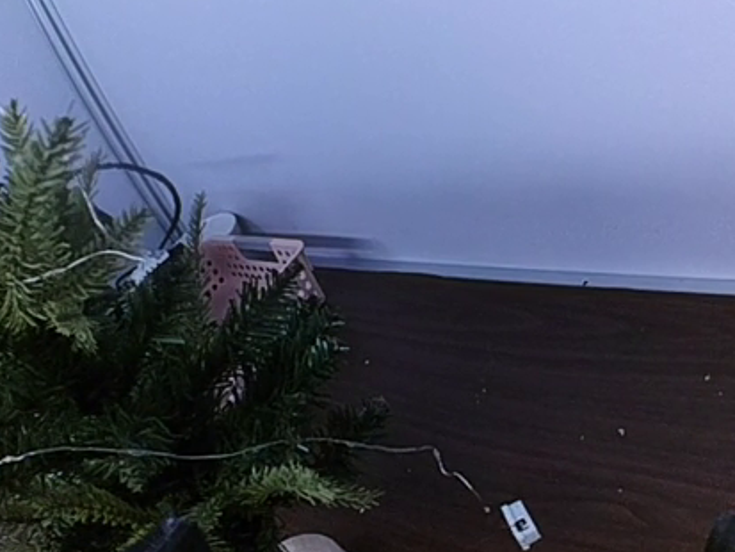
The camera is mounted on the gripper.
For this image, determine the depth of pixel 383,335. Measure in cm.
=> 65.5 cm.
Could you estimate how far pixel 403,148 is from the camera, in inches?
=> 25.0 in.
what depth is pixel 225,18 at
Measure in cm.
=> 64.0 cm.
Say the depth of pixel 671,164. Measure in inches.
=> 18.5 in.
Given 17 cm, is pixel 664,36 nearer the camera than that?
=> No.
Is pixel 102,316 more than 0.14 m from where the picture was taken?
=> Yes.
